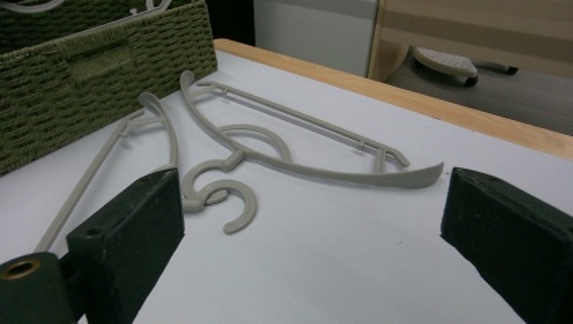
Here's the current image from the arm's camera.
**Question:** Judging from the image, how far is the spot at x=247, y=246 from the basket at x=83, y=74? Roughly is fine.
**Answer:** 31 centimetres

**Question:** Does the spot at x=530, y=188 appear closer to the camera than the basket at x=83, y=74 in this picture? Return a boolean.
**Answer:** true

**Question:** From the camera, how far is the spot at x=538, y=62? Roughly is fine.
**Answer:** 114 centimetres

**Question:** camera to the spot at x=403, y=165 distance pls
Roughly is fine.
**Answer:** 33 centimetres

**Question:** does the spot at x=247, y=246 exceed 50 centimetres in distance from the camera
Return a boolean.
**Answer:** false

